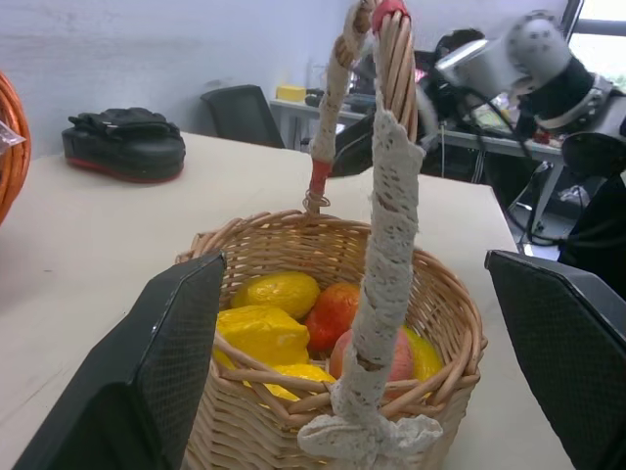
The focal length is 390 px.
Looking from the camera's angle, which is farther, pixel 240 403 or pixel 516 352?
pixel 240 403

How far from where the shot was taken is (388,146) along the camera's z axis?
0.114 metres

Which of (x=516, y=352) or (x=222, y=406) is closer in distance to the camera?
(x=516, y=352)

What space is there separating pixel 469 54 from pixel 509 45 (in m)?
0.037

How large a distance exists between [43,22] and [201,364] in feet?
2.757

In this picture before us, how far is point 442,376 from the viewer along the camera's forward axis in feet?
0.533

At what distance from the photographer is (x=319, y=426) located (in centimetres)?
13.1

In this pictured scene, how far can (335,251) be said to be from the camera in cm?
32.8

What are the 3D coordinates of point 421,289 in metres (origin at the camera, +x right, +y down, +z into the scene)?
(0.080, 0.038, 0.281)

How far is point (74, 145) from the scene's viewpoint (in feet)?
1.916

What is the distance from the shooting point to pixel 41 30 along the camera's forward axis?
0.667 meters

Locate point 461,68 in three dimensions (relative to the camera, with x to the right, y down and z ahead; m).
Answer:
(0.129, -0.146, 0.329)

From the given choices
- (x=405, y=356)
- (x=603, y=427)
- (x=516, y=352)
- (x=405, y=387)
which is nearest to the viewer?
(x=603, y=427)

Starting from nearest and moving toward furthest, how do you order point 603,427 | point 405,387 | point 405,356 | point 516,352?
point 603,427, point 516,352, point 405,387, point 405,356

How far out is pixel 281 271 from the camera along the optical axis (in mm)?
332

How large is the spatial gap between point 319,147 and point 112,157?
439mm

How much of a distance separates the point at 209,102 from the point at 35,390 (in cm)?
84.6

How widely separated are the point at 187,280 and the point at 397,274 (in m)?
0.067

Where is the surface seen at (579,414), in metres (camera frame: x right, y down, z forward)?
(0.047, 0.031, 0.067)

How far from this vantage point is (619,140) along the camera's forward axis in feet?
1.151

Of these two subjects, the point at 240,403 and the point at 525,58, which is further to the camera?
the point at 525,58

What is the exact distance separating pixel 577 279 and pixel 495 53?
326 millimetres

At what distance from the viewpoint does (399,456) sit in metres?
0.136
